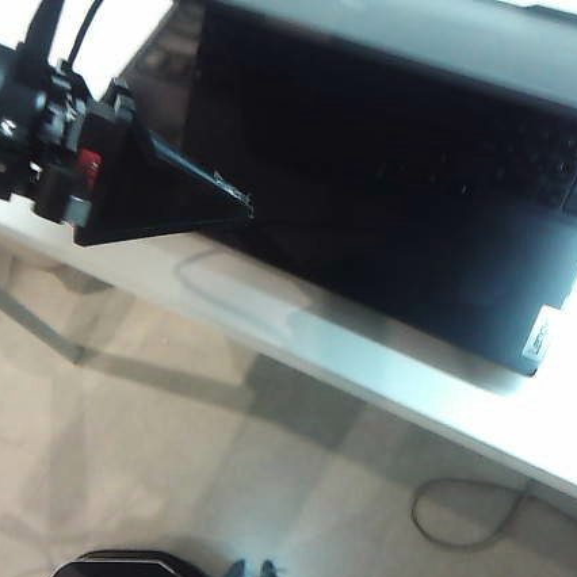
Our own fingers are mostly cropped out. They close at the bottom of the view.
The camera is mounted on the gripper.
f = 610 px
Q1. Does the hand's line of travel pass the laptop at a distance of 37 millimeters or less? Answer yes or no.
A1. No

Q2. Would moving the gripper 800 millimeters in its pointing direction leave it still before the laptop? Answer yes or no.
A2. No

